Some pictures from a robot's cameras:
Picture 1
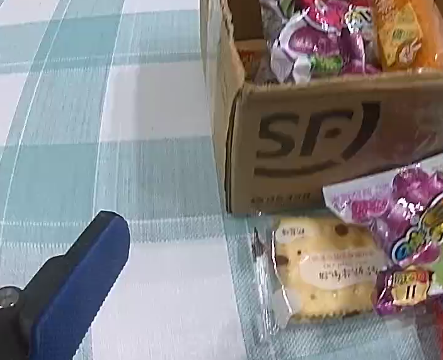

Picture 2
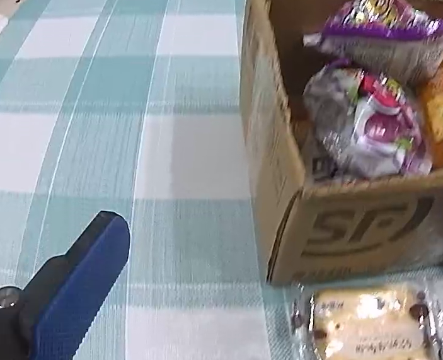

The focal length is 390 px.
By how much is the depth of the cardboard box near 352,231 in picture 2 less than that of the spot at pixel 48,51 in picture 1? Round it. 15 cm
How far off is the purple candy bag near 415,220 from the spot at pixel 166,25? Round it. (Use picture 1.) 26 cm
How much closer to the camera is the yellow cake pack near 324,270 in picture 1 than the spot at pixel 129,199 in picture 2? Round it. 6 cm
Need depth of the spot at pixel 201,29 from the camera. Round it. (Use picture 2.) 37 cm
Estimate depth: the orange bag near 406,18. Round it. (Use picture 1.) 18 cm
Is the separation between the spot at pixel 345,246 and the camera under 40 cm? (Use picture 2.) yes
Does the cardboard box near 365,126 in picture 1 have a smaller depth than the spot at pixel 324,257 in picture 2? yes
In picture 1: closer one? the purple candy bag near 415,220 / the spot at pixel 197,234 the purple candy bag near 415,220
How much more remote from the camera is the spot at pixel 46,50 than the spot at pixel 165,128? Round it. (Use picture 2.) 6 cm
